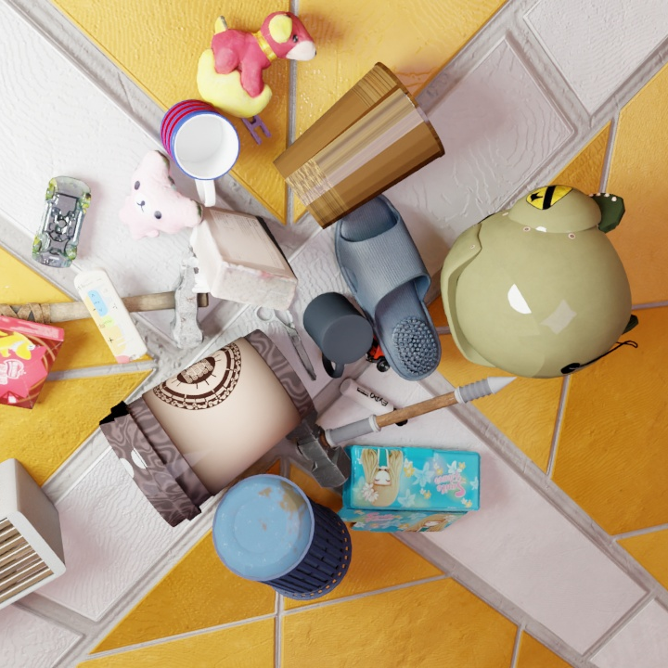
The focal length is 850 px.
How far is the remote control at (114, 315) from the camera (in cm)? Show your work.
Opposite edges: (84, 270), (135, 360)
Real size across the view ≈ 12.1 cm
Size in pixels = √((135 - 84)² + (360 - 270)²) = 103 px
Depth = focal length · real size / size in pixels = 850 · 12.1 / 103 = 99.9 cm
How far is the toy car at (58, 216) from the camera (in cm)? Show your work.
Opposite edges: (73, 177), (51, 267)
Real size across the view ≈ 10.4 cm
Size in pixels = √((73 - 51)² + (267 - 177)²) = 93 px
Depth = focal length · real size / size in pixels = 850 · 10.4 / 93 = 95.1 cm
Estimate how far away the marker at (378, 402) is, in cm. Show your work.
Opposite edges: (342, 383), (406, 422)
Real size across the view ≈ 11.0 cm
Size in pixels = √((406 - 342)² + (422 - 383)²) = 75 px
Depth = focal length · real size / size in pixels = 850 · 11.0 / 75 = 124.7 cm
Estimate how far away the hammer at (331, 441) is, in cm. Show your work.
Opposite edges: (323, 487), (505, 377)
Real size across the view ≈ 28.5 cm
Size in pixels = √((505 - 323)² + (487 - 377)²) = 213 px
Depth = focal length · real size / size in pixels = 850 · 28.5 / 213 = 113.7 cm
